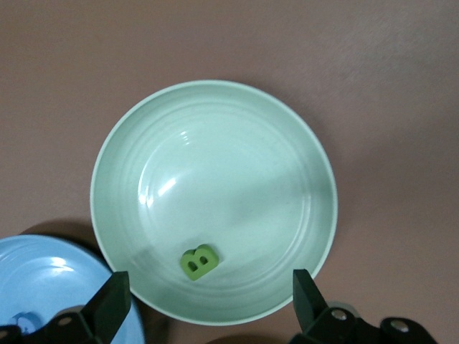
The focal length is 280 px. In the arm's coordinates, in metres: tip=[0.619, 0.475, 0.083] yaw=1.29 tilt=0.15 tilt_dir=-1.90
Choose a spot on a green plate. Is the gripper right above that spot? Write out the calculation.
Green plate: pixel (211, 164)
Spot straight below the gripper: (231, 231)
Offset right in the image ~ -0.017 m
Offset up in the image ~ 0.059 m
Image right, in the arm's axes = (cos(yaw), sin(yaw)) = (cos(1.29), sin(1.29)) = (0.277, 0.961)
Image up, in the arm's axes = (-sin(yaw), cos(yaw)) = (-0.961, 0.277)
Move = offset right * image right + offset up * image up = -0.017 * (0.277, 0.961) + 0.059 * (-0.961, 0.277) = (-0.061, 0.000) m
New position = tip + move = (0.619, 0.475) + (-0.061, 0.000) = (0.558, 0.475) m
Length of the move = sqrt((-0.061)**2 + 0.000**2) = 0.061 m
Lined up (within 0.02 m)? 0.061 >= 0.02, so no
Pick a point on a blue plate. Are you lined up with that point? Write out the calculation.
Blue plate: pixel (50, 276)
Spot straight below the gripper: (231, 231)
Offset right in the image ~ -0.180 m
Offset up in the image ~ -0.051 m
Image right, in the arm's axes = (cos(yaw), sin(yaw)) = (cos(1.29), sin(1.29)) = (0.277, 0.961)
Image up, in the arm's axes = (-sin(yaw), cos(yaw)) = (-0.961, 0.277)
Move = offset right * image right + offset up * image up = -0.180 * (0.277, 0.961) + (-0.051) * (-0.961, 0.277) = (-0.001, -0.187) m
New position = tip + move = (0.619, 0.475) + (-0.001, -0.187) = (0.618, 0.288) m
Length of the move = sqrt((-0.001)**2 + (-0.187)**2) = 0.187 m
Lined up (within 0.02 m)? 0.187 >= 0.02, so no
